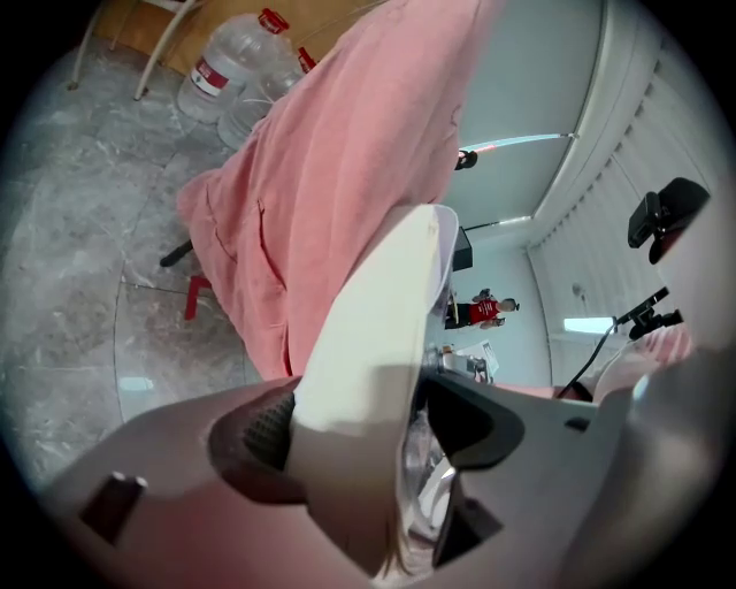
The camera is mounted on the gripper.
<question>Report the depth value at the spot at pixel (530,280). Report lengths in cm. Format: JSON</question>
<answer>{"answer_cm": 277.7}</answer>
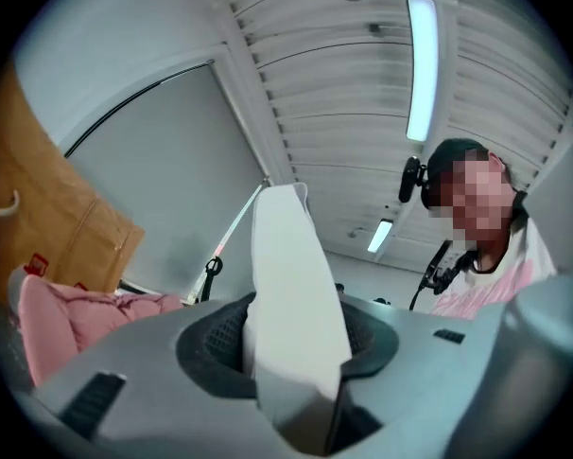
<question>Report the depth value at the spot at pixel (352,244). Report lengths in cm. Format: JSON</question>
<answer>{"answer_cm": 357.0}</answer>
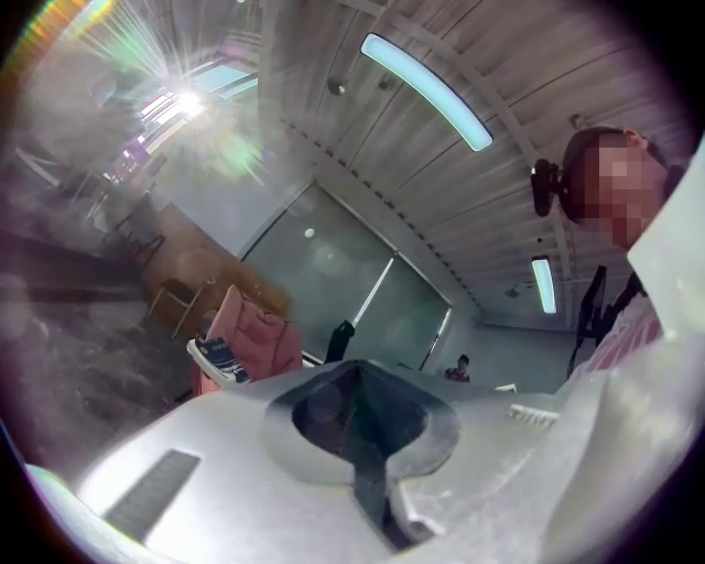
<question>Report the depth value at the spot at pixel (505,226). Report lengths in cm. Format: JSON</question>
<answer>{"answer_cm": 151.6}</answer>
